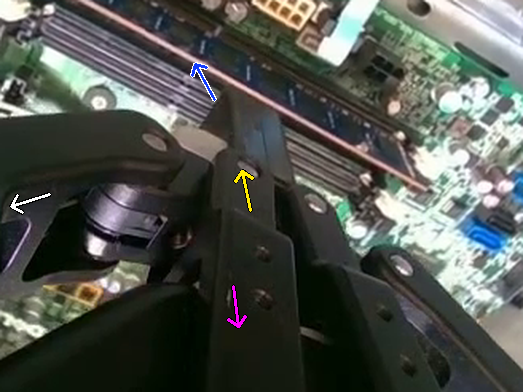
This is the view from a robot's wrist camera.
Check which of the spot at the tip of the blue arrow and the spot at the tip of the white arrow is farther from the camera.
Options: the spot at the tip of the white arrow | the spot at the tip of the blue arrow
the spot at the tip of the blue arrow
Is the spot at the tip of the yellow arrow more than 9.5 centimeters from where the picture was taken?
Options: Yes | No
Yes
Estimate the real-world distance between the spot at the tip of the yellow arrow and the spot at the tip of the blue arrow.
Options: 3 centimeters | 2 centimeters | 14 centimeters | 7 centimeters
7 centimeters
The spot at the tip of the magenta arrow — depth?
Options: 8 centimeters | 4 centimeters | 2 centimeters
8 centimeters
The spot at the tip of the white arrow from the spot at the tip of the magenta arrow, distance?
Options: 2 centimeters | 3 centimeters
3 centimeters
